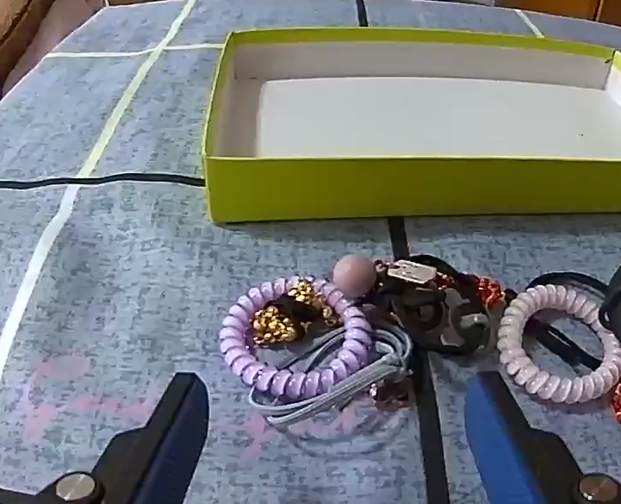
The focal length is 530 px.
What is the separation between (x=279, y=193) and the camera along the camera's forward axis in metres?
0.218

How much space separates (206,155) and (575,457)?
0.177 m

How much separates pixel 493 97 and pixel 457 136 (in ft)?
0.202

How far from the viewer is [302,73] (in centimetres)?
33.0

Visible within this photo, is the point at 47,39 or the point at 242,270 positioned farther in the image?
the point at 47,39

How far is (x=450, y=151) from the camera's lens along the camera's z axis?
270 mm

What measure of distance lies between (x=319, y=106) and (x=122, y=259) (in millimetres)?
149

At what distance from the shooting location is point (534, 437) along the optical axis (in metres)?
0.088

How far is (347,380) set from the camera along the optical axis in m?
0.153

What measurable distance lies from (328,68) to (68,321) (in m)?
0.226

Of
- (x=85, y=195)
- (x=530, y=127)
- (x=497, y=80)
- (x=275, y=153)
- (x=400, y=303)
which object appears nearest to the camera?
(x=400, y=303)

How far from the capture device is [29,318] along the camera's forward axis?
0.190m

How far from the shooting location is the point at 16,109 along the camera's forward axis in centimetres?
30.9

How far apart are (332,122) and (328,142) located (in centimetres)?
2.1

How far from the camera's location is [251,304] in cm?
19.3

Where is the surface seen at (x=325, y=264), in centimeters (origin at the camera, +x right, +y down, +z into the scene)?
(0.6, 0.5, 21.5)

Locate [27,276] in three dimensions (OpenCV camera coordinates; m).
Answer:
(-0.121, 0.011, 0.204)

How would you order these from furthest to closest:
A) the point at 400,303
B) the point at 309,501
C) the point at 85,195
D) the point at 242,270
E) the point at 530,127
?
the point at 530,127
the point at 85,195
the point at 242,270
the point at 400,303
the point at 309,501

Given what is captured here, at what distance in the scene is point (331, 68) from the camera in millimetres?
328

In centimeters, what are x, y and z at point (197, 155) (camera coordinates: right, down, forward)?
(-6.0, -5.0, 27.2)

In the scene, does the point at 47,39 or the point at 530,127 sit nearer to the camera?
the point at 530,127

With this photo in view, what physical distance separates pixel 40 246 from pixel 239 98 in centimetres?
15.1

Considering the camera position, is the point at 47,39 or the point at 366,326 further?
the point at 47,39
